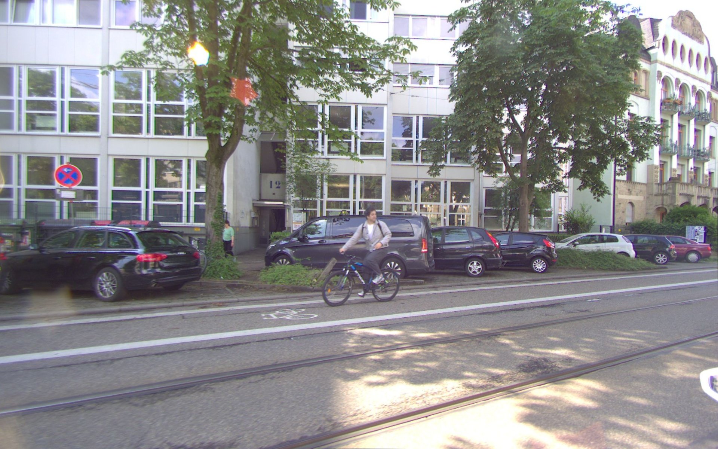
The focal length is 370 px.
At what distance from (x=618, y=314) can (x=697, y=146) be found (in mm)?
41279

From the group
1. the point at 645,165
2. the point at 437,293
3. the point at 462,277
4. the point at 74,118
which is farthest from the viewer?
the point at 645,165

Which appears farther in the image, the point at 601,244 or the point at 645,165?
the point at 645,165

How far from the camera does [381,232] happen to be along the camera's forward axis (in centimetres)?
740

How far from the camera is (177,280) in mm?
7681

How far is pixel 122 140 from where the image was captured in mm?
16100

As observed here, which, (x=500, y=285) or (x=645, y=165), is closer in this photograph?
(x=500, y=285)

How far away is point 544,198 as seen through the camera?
23.1 m

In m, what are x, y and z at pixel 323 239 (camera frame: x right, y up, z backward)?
(-1.12, -0.34, -10.81)

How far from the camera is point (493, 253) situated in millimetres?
11682

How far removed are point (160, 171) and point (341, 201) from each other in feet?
33.7

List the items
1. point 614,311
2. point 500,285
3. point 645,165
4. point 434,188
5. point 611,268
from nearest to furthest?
point 614,311, point 500,285, point 611,268, point 434,188, point 645,165

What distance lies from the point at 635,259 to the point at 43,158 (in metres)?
28.4

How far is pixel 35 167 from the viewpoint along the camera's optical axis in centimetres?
1866

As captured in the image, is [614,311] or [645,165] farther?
[645,165]

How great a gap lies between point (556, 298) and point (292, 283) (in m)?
5.87

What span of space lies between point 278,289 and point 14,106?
16643 mm

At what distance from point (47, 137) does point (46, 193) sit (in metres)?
4.83

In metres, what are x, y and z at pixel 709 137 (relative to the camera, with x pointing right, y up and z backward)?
(35.77, 8.81, -37.81)

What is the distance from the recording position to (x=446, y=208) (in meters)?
22.3

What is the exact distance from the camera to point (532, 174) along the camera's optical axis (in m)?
16.4

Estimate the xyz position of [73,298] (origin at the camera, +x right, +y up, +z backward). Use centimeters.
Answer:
(-564, -133, -719)

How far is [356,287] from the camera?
733cm
